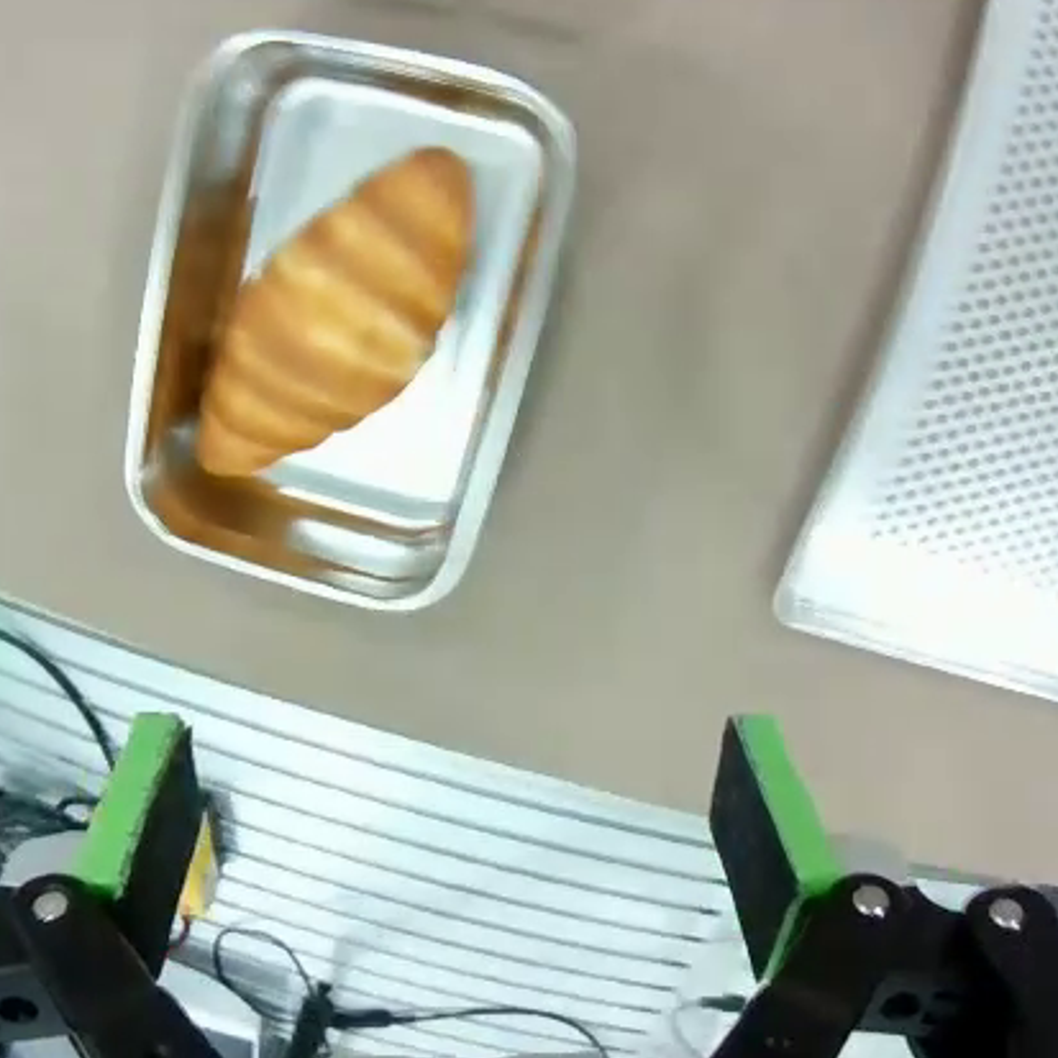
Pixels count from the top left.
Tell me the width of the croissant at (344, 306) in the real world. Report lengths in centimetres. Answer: 6.5cm wide.
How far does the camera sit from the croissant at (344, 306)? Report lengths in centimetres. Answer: It's about 30.5cm away.
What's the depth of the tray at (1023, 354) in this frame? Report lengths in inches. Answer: The tray at (1023, 354) sits about 12.5in away.
